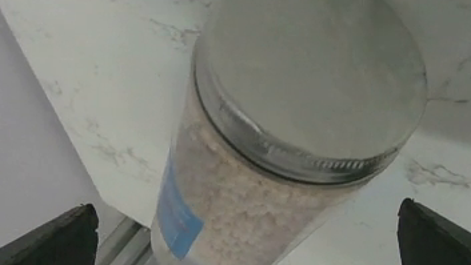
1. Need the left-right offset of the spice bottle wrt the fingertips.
right by 1.4cm
